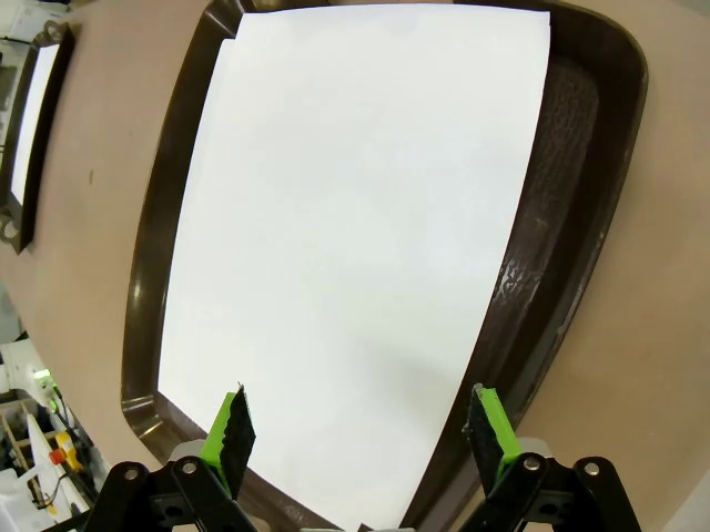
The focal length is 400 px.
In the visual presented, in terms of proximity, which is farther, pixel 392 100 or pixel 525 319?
pixel 392 100

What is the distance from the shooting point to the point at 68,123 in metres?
0.424

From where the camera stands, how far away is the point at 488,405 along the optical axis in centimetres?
11.6

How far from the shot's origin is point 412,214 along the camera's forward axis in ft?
0.636

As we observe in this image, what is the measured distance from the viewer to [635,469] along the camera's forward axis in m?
0.150

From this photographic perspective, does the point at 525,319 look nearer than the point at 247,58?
Yes

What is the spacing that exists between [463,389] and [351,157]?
133 millimetres

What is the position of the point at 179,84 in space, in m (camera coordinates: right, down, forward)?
(-0.130, -0.141, 0.249)

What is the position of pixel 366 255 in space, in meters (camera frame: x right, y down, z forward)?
(0.005, -0.012, 0.208)

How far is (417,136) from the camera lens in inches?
7.43

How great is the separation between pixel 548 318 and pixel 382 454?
0.388ft

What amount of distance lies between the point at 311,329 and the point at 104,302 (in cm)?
28.6

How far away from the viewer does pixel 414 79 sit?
18.6 centimetres

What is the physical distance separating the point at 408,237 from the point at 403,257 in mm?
10

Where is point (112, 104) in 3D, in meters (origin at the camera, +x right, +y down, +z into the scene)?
(-0.270, -0.191, 0.354)

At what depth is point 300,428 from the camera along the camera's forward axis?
23.9 centimetres

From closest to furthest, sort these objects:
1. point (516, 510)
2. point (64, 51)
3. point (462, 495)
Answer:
point (516, 510), point (462, 495), point (64, 51)

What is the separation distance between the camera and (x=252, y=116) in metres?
0.240

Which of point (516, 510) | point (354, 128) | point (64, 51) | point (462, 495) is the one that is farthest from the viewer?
point (64, 51)

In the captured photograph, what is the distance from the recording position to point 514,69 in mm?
159

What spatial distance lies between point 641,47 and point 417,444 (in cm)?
23.7

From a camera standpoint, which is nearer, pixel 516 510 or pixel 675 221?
pixel 516 510

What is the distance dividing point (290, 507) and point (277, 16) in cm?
34.0
